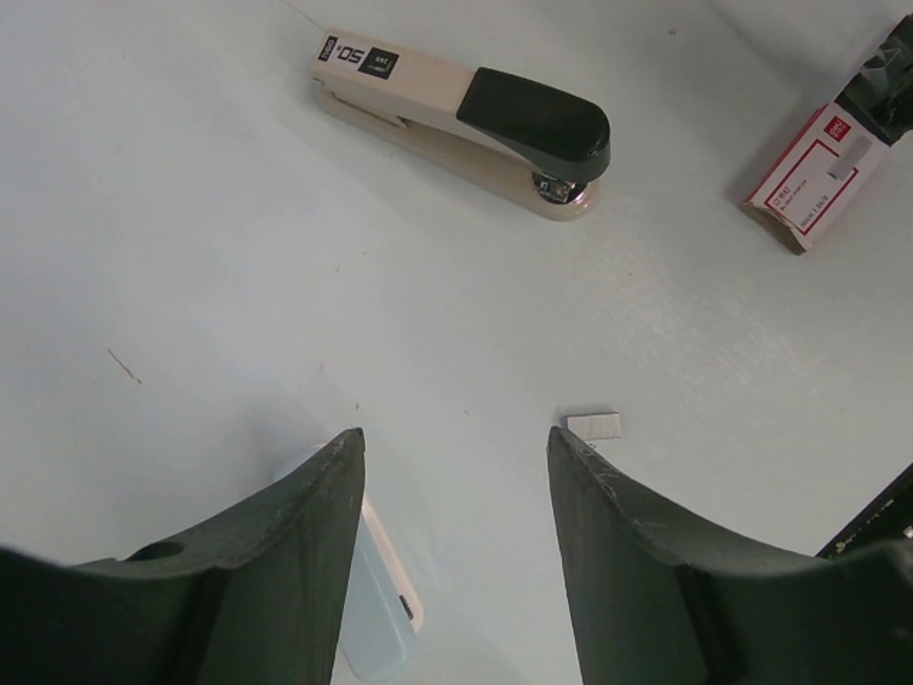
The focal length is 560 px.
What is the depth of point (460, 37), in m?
0.293
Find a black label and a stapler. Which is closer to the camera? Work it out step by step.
Black label: pixel (378, 63), depth: about 26.9 cm
Stapler: pixel (531, 141), depth: about 24.2 cm
Depths: 24.2 < 26.9
Answer: stapler
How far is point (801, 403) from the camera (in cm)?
27.9
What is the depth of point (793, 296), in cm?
28.2
